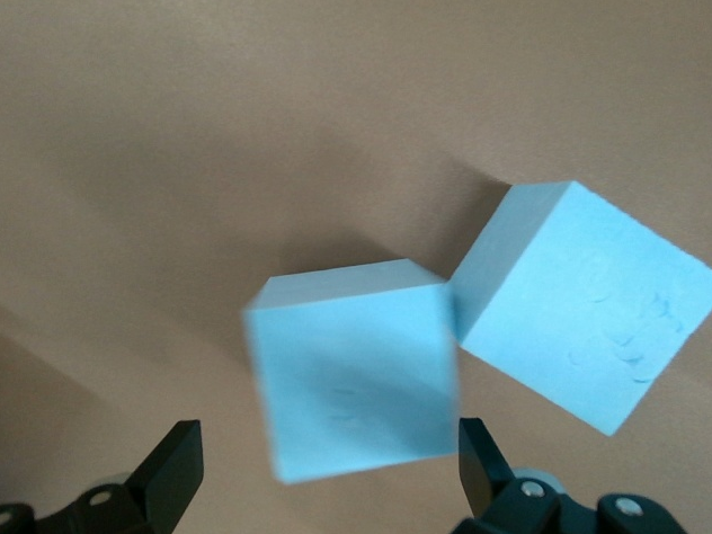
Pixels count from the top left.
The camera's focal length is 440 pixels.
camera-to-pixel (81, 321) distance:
8.0 in
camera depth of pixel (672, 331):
5.2 in
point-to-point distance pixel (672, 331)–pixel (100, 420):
9.5 in
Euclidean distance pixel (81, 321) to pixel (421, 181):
6.7 in
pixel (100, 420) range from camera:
8.3 in
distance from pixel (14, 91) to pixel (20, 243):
2.6 in
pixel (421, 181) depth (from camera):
7.4 in
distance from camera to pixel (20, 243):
7.8 in
